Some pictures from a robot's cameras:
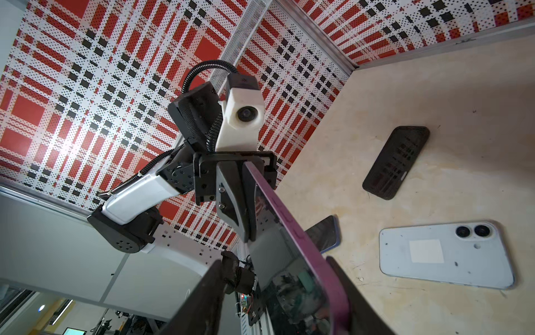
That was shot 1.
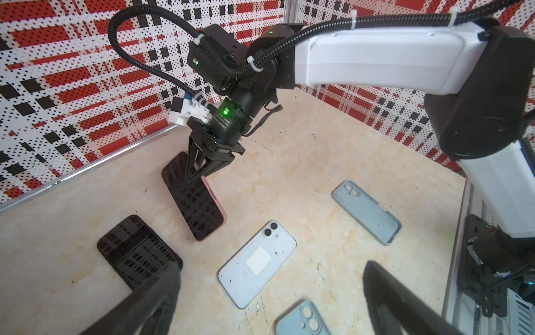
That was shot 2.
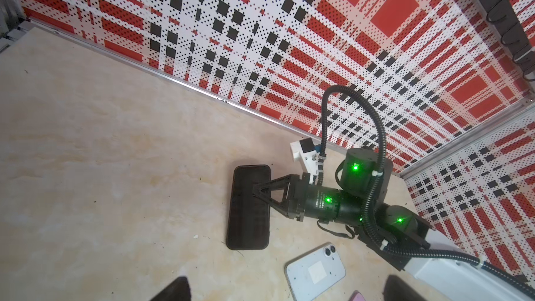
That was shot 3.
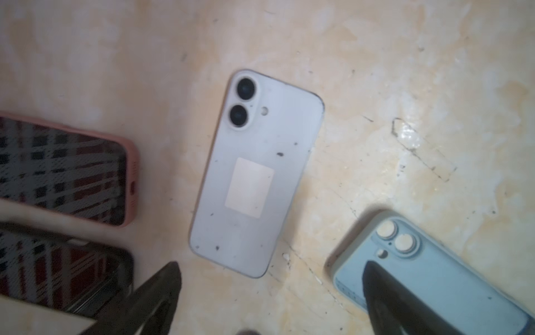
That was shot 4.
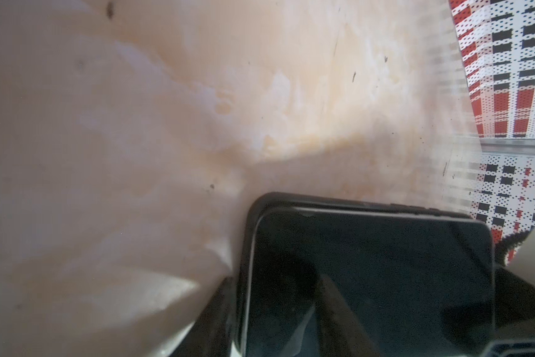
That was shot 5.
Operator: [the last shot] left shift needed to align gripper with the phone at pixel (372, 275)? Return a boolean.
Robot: False
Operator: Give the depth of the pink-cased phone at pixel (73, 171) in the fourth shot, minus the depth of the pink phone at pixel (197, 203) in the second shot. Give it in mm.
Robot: -220
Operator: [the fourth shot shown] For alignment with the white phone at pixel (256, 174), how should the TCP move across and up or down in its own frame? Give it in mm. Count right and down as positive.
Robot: (-10, -15)
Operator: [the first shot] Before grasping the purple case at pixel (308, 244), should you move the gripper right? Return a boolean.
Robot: True
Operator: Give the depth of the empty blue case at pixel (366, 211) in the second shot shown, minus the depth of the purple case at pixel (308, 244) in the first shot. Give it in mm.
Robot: 353
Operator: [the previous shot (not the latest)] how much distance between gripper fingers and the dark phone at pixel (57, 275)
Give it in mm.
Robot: 227
